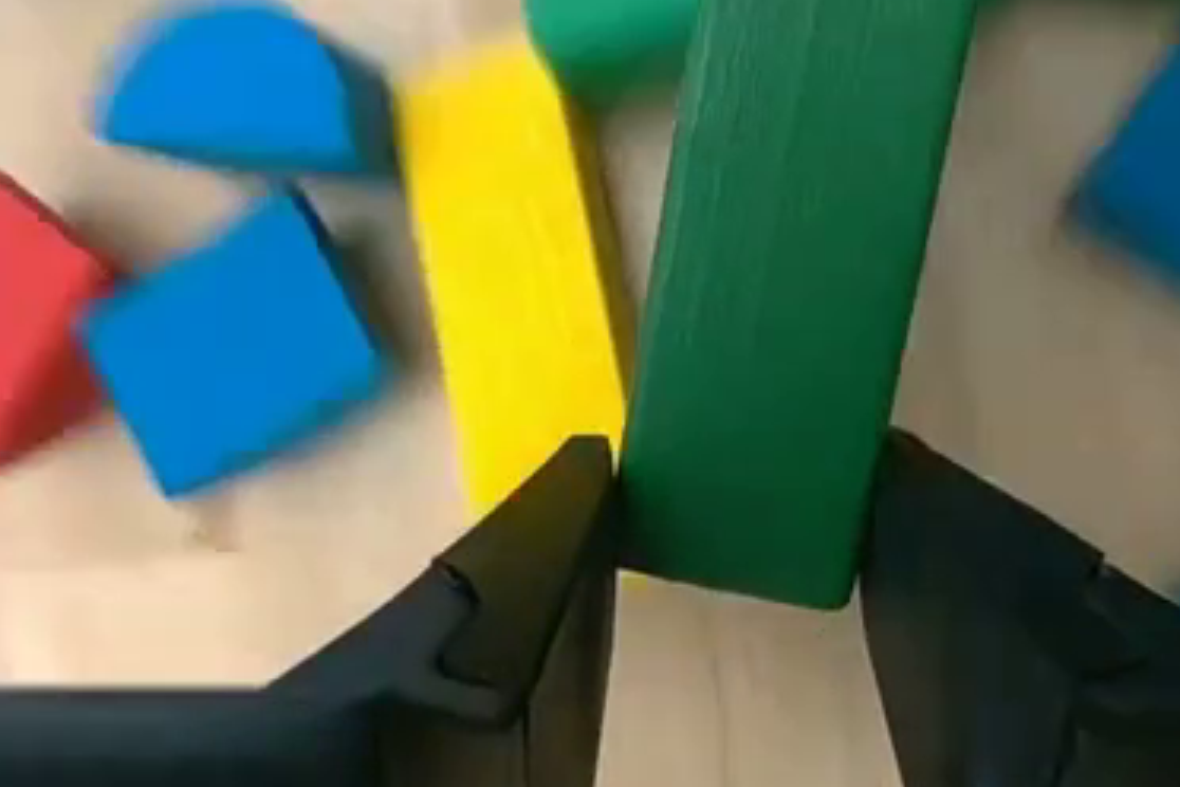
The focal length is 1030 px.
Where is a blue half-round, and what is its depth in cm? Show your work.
Pixel: (245, 84)
Opposite edges: (109, 85), (385, 85)
Span in the image = 385 - 109 = 276 px
Physical span ≈ 3.6 cm
Depth = focal length * physical span / span in the image = 1030 * 3.6 / 276 = 13.4 cm
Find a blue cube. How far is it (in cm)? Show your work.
Pixel: (226, 337)
Opposite edges: (119, 410), (350, 283)
Span in the image = sqrt((350 - 119)^2 + (410 - 283)^2) = 264 px
Physical span ≈ 3.7 cm
Depth = focal length * physical span / span in the image = 1030 * 3.7 / 264 = 14.4 cm
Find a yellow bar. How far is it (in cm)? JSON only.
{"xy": [512, 264], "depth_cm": 13.5}
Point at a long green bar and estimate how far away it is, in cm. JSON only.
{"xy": [813, 188], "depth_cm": 9.1}
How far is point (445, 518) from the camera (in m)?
0.155
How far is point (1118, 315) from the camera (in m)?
0.135
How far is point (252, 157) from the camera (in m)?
0.134
